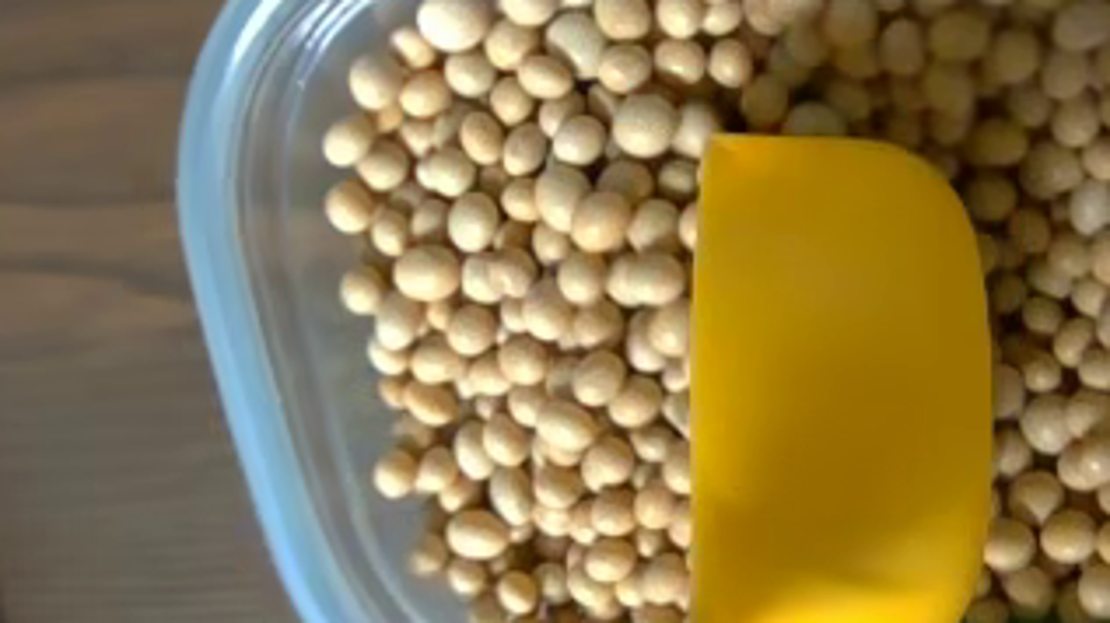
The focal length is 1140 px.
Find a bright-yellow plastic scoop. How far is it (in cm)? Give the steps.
Location: (842, 365)
Endpoints: (691, 416), (989, 416)
Apparent span = 989 − 691 = 298 px
Physical span ≈ 3.0 cm
Distance = focal length × physical span / apparent span = 1140 × 3.0 / 298 = 11.5 cm
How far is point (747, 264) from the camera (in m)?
0.109
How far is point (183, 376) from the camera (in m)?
0.241
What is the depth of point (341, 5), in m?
0.132
